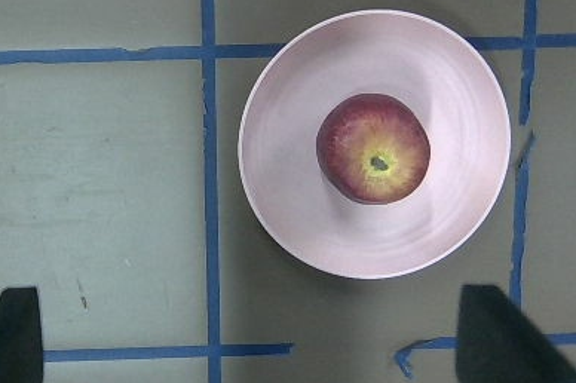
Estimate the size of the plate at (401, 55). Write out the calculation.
Physical span ≈ 19.5 cm
Edges: (239, 144), (509, 144)
Span in the image = 509 - 239 = 270 px
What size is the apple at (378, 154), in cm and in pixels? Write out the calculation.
Physical span ≈ 7.5 cm
Edges: (333, 109), (414, 189)
Span in the image = √((414 - 333)² + (189 - 109)²) = 114 px
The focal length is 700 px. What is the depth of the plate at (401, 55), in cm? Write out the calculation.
Distance from the camera = focal length · physical span / span in the image = 700 · 19.5 / 270 = 50.6 cm
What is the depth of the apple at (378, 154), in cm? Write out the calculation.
Distance from the camera = focal length · physical span / span in the image = 700 · 7.5 / 114 = 46.1 cm
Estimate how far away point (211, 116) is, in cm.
52.1
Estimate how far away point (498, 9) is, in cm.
51.0
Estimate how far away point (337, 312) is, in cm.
54.7
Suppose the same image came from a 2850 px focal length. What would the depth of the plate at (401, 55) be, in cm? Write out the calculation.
Distance from the camera = focal length · physical span / span in the image = 2850 · 19.5 / 270 = 205.8 cm
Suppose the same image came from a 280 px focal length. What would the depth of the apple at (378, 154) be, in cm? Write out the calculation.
Distance from the camera = focal length · physical span / span in the image = 280 · 7.5 / 114 = 18.4 cm
